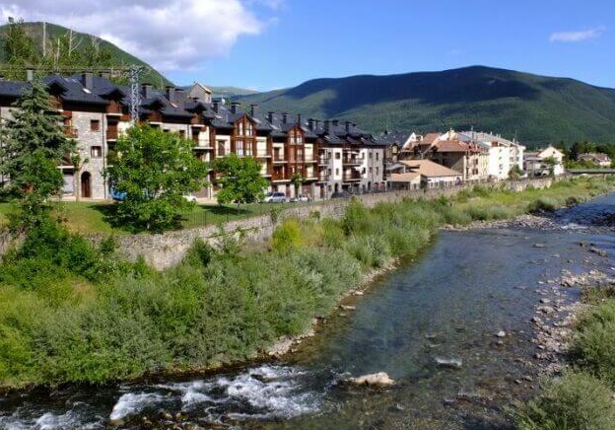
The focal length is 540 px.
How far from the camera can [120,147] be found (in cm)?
3278

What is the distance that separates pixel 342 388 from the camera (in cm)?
1998

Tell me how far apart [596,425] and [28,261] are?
2402cm

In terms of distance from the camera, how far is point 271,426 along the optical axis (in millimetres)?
17264

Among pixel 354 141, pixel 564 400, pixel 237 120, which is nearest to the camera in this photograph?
pixel 564 400

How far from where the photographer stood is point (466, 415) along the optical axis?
699 inches

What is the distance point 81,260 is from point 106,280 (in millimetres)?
1738

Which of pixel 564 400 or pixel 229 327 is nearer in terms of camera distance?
pixel 564 400

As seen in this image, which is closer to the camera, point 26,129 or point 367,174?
point 26,129

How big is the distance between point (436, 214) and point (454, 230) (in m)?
2.71

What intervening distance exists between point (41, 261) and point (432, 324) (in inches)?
760

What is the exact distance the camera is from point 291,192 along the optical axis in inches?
2571

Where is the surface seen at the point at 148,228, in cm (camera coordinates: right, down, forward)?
(-942, 79, 3199)

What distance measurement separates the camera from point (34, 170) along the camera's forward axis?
29.4 metres

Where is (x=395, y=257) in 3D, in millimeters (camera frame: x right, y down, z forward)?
(6994, 3401, 43061)

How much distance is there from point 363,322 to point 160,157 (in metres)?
15.6

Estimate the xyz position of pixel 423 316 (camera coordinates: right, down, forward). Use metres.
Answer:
(6.09, 5.31, 28.56)

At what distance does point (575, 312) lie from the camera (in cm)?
2838

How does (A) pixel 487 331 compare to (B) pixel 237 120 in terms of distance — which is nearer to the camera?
(A) pixel 487 331

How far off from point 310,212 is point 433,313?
61.0 ft

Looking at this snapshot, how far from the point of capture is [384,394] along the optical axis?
766 inches

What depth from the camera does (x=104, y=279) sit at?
26750 mm

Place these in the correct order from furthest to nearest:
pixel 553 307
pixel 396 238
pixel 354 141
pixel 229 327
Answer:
1. pixel 354 141
2. pixel 396 238
3. pixel 553 307
4. pixel 229 327
